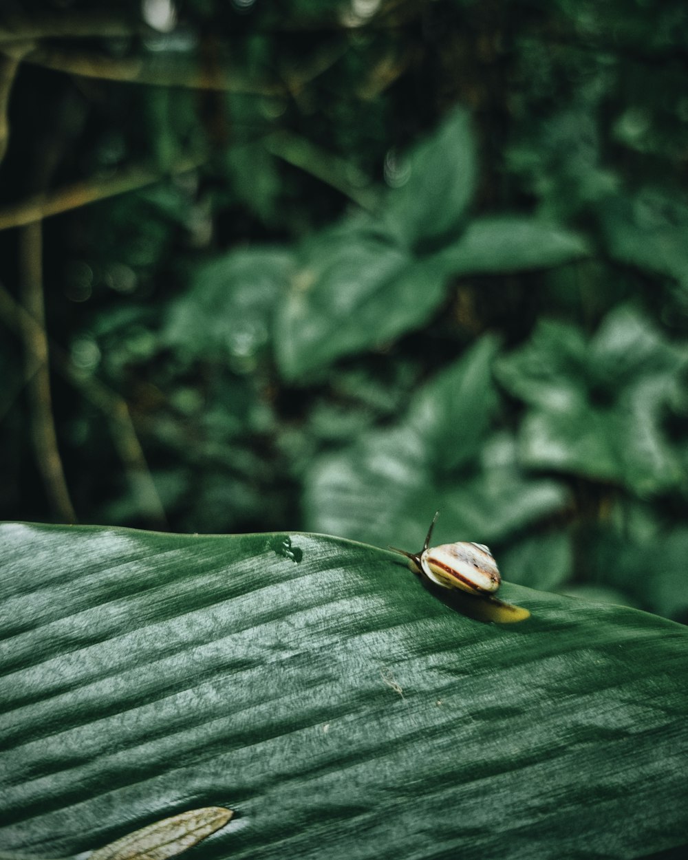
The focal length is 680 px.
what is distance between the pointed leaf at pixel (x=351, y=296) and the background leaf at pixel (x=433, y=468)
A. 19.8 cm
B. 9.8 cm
B
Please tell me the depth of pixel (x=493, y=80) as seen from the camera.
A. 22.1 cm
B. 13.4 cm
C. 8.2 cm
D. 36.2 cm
D
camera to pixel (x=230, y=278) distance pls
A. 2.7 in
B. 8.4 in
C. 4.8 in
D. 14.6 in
D
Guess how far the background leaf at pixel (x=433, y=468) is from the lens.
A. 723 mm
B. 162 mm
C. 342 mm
C
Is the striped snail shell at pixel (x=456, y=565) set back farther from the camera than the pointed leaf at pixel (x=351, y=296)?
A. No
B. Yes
A
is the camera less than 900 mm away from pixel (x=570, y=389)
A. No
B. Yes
B
